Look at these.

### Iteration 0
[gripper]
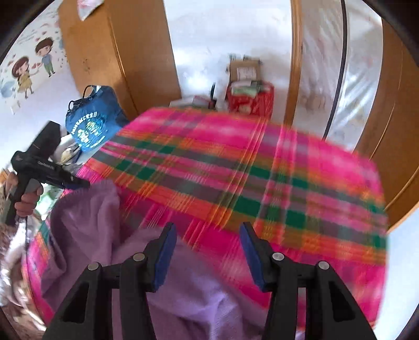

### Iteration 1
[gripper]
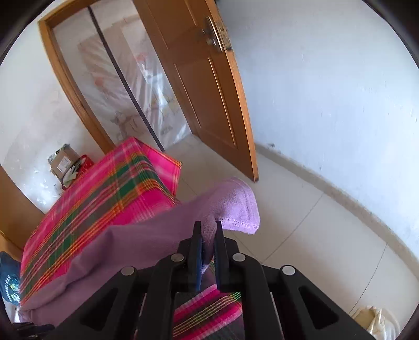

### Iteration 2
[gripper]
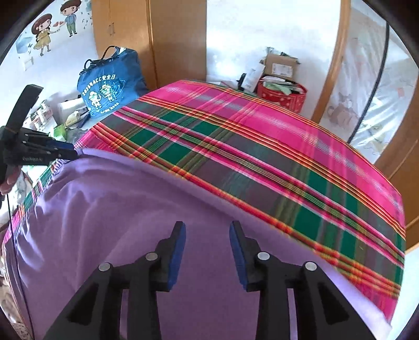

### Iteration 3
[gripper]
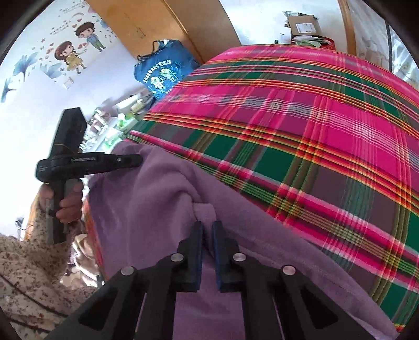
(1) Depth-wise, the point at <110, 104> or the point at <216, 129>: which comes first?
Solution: The point at <216, 129> is the nearer one.
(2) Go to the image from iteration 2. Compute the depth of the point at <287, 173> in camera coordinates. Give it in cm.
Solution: Roughly 21.0 centimeters from the viewpoint.
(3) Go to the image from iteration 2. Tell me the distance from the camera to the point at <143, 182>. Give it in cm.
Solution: That's 18.0 centimeters.
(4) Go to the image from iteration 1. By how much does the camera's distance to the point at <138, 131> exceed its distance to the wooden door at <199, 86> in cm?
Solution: My estimate is 54.7 centimeters.
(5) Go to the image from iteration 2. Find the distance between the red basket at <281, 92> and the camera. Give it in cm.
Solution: 72.0 centimeters, roughly.
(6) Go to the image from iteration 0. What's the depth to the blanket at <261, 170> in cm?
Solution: I'd say 28.0 centimeters.
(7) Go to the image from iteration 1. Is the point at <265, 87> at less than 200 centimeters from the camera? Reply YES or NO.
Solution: YES
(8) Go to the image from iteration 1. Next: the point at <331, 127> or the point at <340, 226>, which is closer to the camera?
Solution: That would be the point at <331, 127>.
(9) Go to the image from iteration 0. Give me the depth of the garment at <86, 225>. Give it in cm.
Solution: Looks like 21.3 centimeters.
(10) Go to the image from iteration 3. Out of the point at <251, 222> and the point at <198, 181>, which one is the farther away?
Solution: The point at <198, 181> sits farther back.
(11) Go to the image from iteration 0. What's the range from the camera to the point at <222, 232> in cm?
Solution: I'd say 21.6 centimeters.
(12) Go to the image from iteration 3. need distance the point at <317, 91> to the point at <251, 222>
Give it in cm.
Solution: I'd say 23.8 centimeters.
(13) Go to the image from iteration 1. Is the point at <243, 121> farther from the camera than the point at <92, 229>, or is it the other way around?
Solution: The point at <243, 121>, it's more distant.
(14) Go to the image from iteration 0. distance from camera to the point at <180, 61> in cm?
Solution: Roughly 105.9 centimeters.
